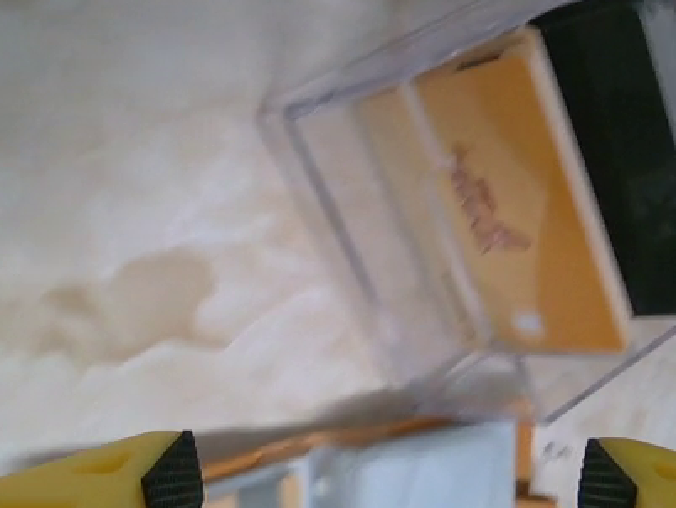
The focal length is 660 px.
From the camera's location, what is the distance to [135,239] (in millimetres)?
168

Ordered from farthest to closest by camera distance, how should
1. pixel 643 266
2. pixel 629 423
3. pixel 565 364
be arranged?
pixel 629 423 → pixel 565 364 → pixel 643 266

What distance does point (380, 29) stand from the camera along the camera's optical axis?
0.192m

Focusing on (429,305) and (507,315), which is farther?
(429,305)

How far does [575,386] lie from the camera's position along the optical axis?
0.248 metres

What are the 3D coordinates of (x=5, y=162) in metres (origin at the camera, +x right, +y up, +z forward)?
(-0.074, 0.021, 0.153)

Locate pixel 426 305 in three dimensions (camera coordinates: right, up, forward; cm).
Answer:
(2.8, -1.6, 21.1)

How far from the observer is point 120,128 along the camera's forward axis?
0.163 meters

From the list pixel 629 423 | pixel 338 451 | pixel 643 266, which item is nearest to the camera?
pixel 643 266

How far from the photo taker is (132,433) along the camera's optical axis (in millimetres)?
173

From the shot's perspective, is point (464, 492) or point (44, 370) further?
point (464, 492)

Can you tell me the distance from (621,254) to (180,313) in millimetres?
118

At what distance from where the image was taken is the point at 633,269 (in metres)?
0.175

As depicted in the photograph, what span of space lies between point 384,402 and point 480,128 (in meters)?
0.092

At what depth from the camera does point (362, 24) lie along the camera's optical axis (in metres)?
0.189

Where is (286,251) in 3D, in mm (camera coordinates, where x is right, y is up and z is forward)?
(-14, 1, 187)

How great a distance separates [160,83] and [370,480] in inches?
4.94

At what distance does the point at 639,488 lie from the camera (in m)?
0.073

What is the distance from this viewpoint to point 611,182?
0.165 metres

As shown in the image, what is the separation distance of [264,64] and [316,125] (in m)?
0.022

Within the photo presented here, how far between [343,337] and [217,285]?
4.2cm

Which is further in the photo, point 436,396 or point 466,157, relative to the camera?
point 436,396

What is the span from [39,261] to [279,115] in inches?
2.76
